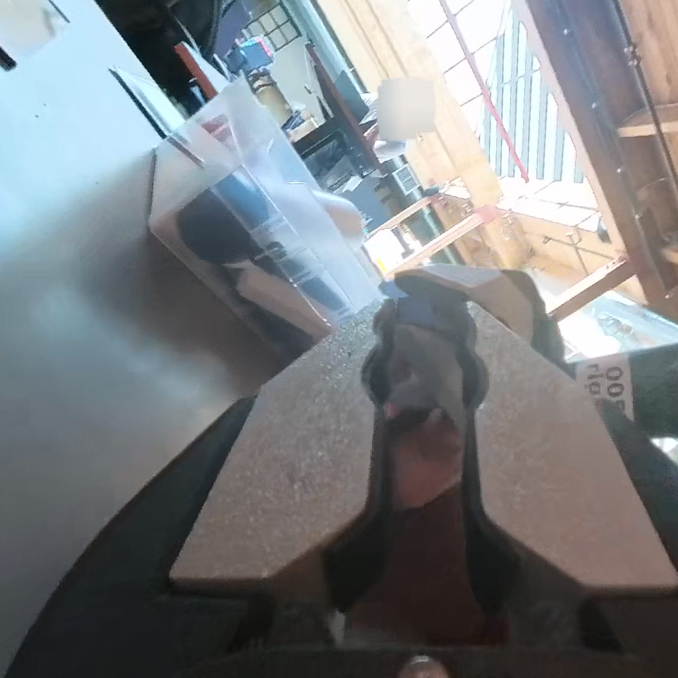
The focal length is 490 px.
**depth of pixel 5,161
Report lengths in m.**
0.25

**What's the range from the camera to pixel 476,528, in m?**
0.07

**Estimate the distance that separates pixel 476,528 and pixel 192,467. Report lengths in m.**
0.05

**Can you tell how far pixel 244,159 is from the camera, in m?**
0.33

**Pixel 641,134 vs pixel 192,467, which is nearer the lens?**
pixel 192,467

